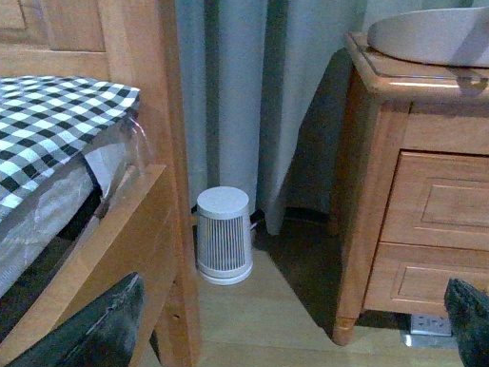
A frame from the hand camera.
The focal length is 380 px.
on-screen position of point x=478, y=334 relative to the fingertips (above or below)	Below.
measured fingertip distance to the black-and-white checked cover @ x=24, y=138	24.7 cm.
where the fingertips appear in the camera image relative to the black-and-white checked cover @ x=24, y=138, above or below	Below.
